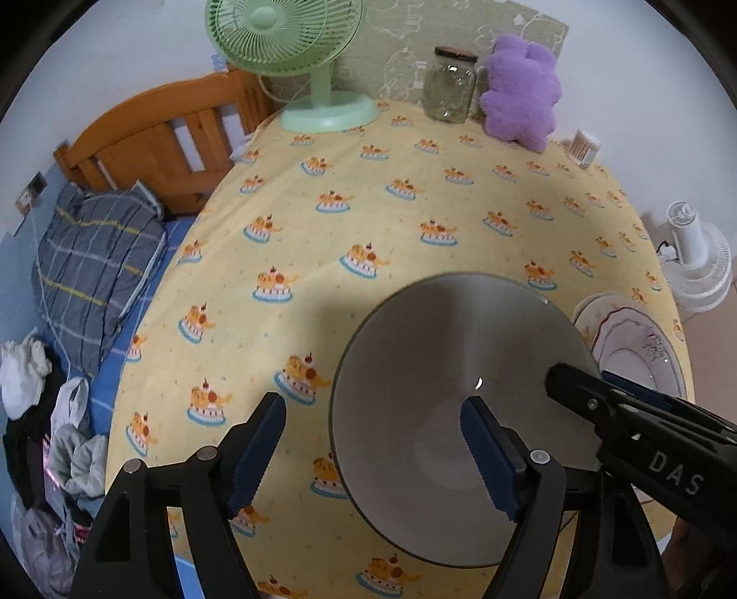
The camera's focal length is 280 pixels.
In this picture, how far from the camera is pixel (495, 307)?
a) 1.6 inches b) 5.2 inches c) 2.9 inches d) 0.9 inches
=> b)
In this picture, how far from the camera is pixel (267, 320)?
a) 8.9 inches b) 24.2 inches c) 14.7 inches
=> a)
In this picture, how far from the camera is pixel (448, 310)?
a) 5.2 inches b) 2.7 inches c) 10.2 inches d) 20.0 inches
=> a)
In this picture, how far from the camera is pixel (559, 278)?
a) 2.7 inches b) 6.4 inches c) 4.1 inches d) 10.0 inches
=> d)
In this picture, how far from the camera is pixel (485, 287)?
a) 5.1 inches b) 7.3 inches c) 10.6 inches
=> a)
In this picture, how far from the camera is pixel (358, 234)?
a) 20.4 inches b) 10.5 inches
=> b)
